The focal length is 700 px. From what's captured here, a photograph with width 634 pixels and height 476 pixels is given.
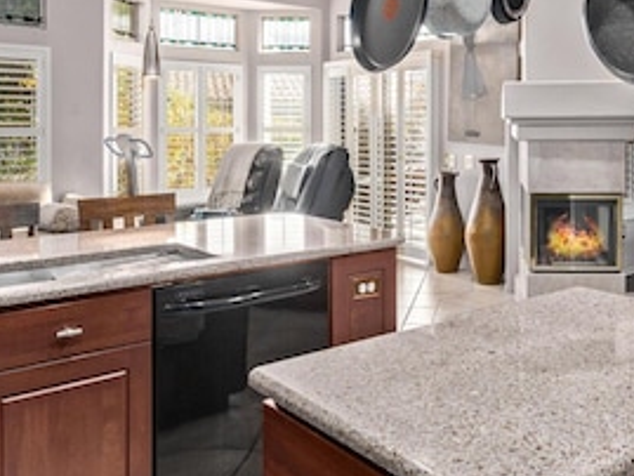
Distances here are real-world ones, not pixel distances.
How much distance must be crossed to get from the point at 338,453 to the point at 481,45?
195 inches

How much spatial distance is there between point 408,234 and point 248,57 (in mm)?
2835

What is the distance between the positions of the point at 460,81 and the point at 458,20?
4.34 meters

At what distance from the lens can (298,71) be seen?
783 centimetres

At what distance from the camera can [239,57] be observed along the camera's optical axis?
787 centimetres

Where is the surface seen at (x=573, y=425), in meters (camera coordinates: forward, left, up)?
(1.12, -0.42, -0.30)

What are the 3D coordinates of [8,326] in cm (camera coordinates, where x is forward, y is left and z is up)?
(220, 82, -22)

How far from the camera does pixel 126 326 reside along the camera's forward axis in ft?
7.78

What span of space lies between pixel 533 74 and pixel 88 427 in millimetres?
3643

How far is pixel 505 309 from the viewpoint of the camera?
5.97 feet

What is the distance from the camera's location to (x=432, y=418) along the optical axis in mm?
1192

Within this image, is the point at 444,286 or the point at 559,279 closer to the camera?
the point at 559,279

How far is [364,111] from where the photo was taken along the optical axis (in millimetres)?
7173

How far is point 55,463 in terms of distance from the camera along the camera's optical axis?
2310 millimetres

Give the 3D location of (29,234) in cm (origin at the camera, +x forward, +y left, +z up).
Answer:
(309, 110, 4)

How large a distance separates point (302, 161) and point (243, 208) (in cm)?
93

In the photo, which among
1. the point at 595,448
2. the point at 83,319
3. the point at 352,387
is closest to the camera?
the point at 595,448

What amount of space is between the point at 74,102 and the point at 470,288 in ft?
12.7

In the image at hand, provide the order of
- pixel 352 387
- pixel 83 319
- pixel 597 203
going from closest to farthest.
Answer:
pixel 352 387 → pixel 83 319 → pixel 597 203

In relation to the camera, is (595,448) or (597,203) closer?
(595,448)

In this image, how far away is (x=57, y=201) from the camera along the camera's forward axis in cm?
668

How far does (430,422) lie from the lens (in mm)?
1173

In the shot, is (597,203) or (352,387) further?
(597,203)
